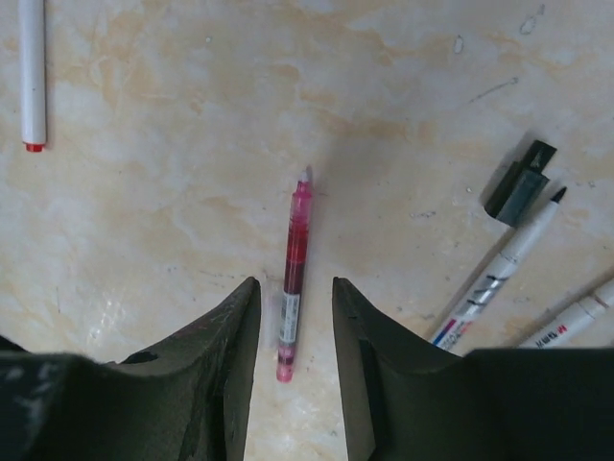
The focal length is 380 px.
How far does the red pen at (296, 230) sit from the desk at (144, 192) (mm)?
Somewhere around 84 millimetres.
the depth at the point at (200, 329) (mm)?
Somewhere near 94 millimetres.
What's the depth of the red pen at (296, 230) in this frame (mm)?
Depth: 179 millimetres.
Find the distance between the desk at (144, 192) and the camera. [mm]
I'd estimate 194 millimetres.
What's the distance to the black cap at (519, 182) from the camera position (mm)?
146 millimetres or so.
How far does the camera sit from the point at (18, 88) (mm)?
187 millimetres.
